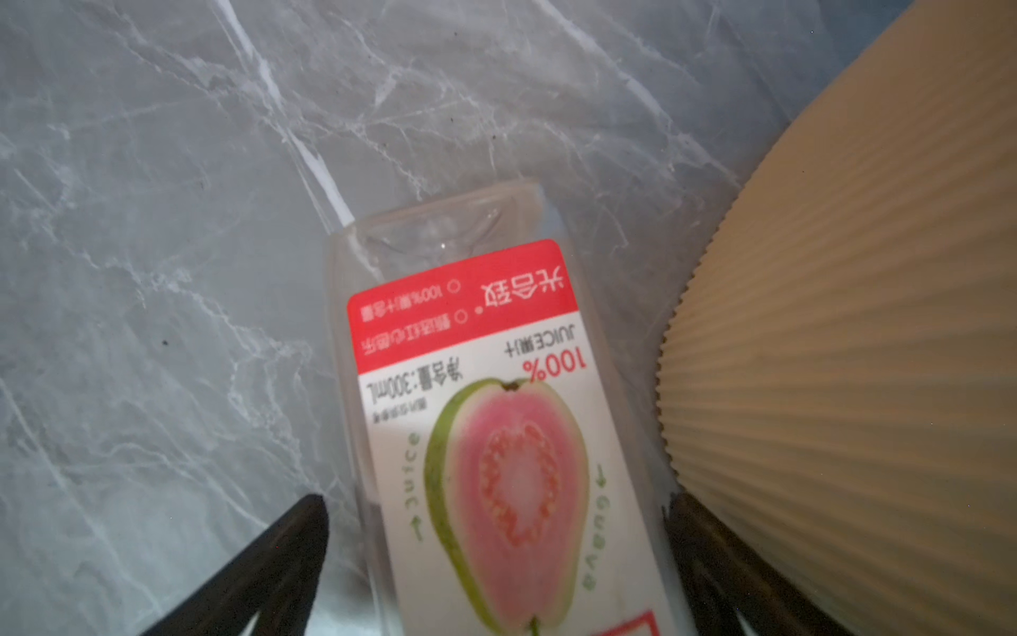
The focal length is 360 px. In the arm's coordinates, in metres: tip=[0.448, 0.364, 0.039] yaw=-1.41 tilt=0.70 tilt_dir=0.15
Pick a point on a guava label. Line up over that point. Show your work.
Guava label: pixel (517, 537)
Going straight down, the gripper lands at: (491, 512)
Offset right in the picture ≈ 0.004 m
Offset up in the picture ≈ 0.002 m
Picture right, in the arm's axes = (cos(yaw), sin(yaw)) = (cos(-1.41), sin(-1.41)) = (0.160, -0.987)
Picture up, in the arm's axes = (-sin(yaw), cos(yaw)) = (0.987, 0.160)
Move = offset right × picture right + offset up × picture up = 0.004 × (0.160, -0.987) + 0.002 × (0.987, 0.160) = (0.003, -0.004) m
Goal = tip + move = (0.448, 0.364) + (0.003, -0.004) = (0.451, 0.360) m
Distance to move = √(0.003² + (-0.004)²) = 0.005 m
Already lined up (within 0.02 m)? 0.005 < 0.02, so yes
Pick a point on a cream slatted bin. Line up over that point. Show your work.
Cream slatted bin: pixel (838, 359)
Going straight down, the gripper lands at: (491, 512)
Offset right in the picture ≈ 0.062 m
Offset up in the picture ≈ 0.033 m
Picture right, in the arm's axes = (cos(yaw), sin(yaw)) = (cos(-1.41), sin(-1.41)) = (0.160, -0.987)
Picture up, in the arm's axes = (-sin(yaw), cos(yaw)) = (0.987, 0.160)
Move = offset right × picture right + offset up × picture up = 0.062 × (0.160, -0.987) + 0.033 × (0.987, 0.160) = (0.042, -0.056) m
Goal = tip + move = (0.448, 0.364) + (0.042, -0.056) = (0.490, 0.308) m
Distance to move = √(0.042² + (-0.056)²) = 0.070 m
Already lined up (within 0.02 m)? 0.070 ≥ 0.02, so no
